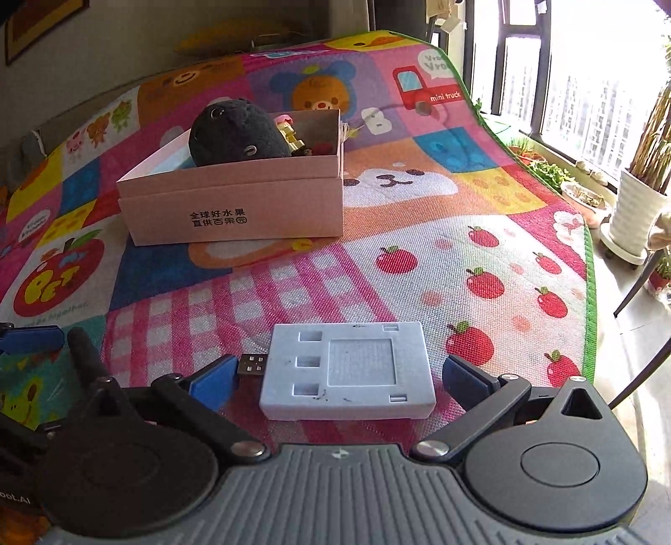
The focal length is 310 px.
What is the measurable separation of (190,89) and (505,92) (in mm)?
2994

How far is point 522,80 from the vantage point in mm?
1957

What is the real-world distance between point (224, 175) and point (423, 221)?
16.8 cm

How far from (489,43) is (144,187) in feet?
11.167

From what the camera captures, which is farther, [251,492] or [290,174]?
[290,174]

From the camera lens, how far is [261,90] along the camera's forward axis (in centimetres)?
38.6

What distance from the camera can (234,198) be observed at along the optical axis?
0.722 ft

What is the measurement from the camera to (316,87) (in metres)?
0.393

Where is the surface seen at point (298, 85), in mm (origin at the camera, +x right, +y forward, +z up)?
(-60, 389, 291)

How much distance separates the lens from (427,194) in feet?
0.987

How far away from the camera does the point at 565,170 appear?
155.6 centimetres

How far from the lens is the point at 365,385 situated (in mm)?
115

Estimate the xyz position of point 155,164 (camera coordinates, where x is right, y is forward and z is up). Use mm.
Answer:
(-189, 265, 122)

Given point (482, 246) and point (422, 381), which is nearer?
point (422, 381)

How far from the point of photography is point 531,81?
1.856 metres

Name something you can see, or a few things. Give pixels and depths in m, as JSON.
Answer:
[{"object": "open pink box", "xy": [234, 205], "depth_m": 0.224}, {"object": "black plush toy", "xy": [234, 135], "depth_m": 0.196}, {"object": "pale grey USB box", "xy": [348, 370], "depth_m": 0.122}]

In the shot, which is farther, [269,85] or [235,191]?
[269,85]

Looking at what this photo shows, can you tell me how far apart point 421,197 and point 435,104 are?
0.802ft
